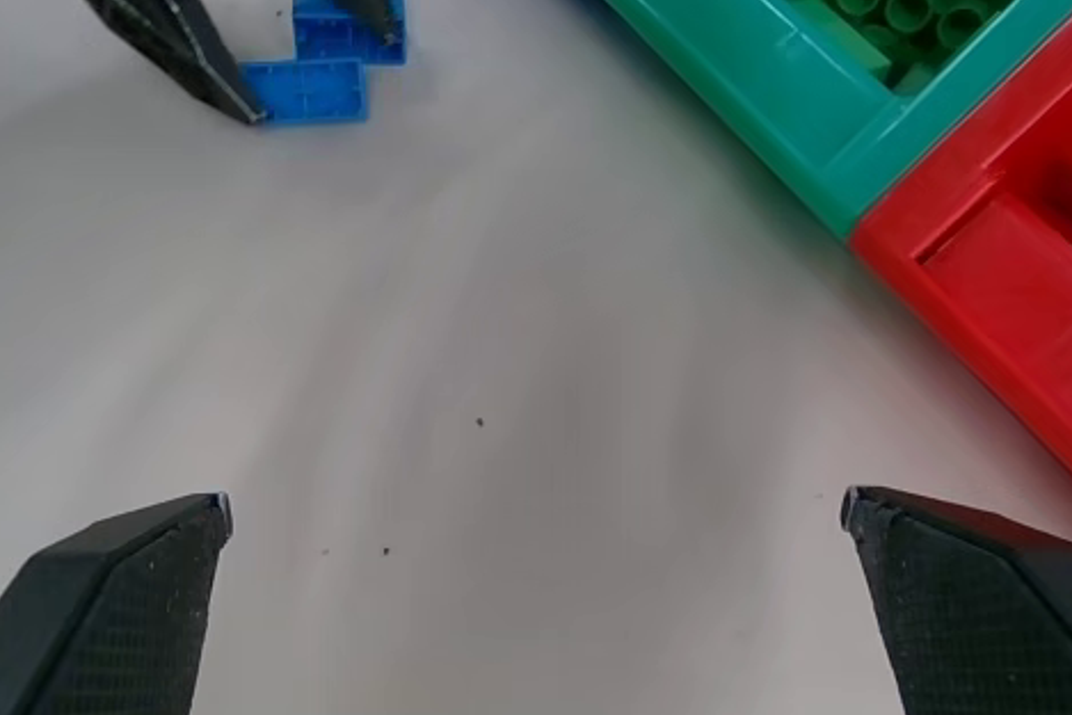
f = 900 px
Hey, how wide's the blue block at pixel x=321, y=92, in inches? 0.6in.
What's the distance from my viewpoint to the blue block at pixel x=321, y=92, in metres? 0.239m.
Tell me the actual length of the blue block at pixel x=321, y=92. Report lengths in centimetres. 2.9cm.
